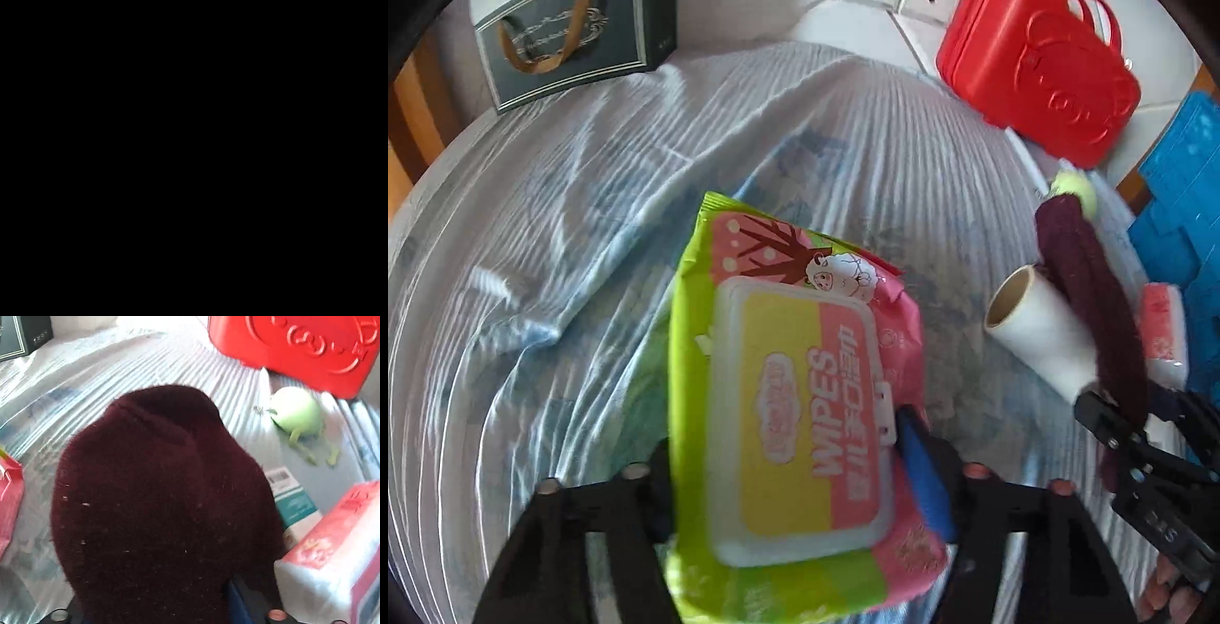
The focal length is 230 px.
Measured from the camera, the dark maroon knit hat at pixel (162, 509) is 9.6 cm away.
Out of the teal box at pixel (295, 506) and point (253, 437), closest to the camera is the teal box at pixel (295, 506).
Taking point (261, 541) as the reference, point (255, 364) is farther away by 23.2 cm.
